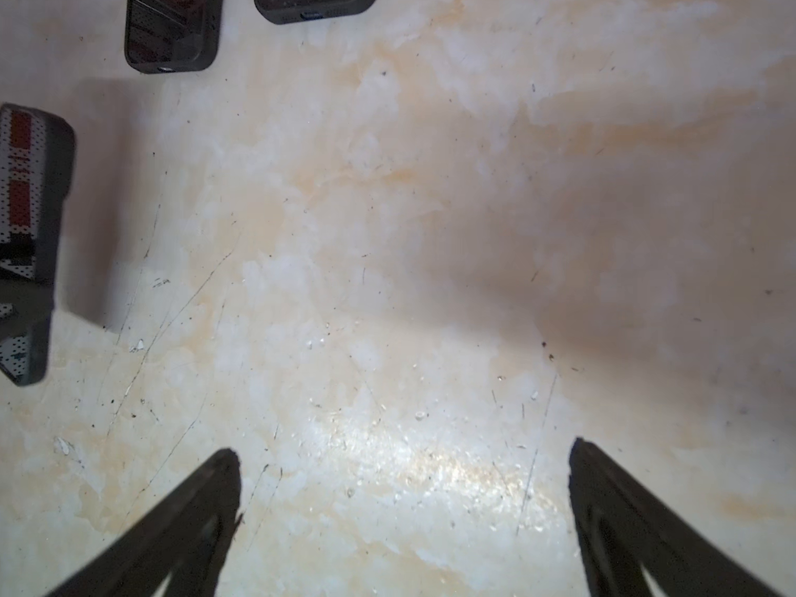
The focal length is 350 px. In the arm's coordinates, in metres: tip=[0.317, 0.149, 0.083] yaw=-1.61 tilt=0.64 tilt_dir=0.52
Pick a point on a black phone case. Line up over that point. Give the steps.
Black phone case: at (340, 7)
Where the gripper would land: (458, 403)
Error right in the image ≈ -0.053 m
Error up in the image ≈ 0.181 m
Image right, in the arm's axes = (cos(yaw), sin(yaw)) = (cos(-1.61), sin(-1.61)) = (-0.039, -0.999)
Image up, in the arm's axes = (-sin(yaw), cos(yaw)) = (0.999, -0.039)
Move = error right × image right + error up × image up = -0.053 × (-0.039, -0.999) + 0.181 × (0.999, -0.039) = (0.183, 0.046) m
Target = tip + move = (0.317, 0.149) + (0.183, 0.046) = (0.500, 0.195) m
Distance to move = √(0.183² + 0.046²) = 0.189 m
Lined up to begin with (within 0.02 m)? 0.189 ≥ 0.02, so no
